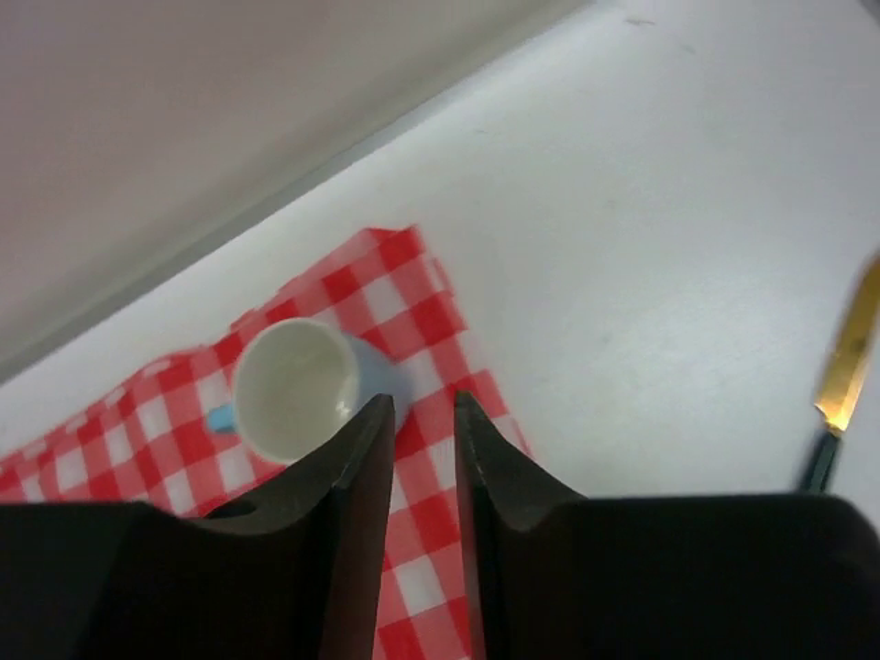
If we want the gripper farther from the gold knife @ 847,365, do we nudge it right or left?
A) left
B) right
A)

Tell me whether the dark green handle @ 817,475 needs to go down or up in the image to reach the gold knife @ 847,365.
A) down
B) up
B)

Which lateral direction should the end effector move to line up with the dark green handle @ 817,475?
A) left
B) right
B)

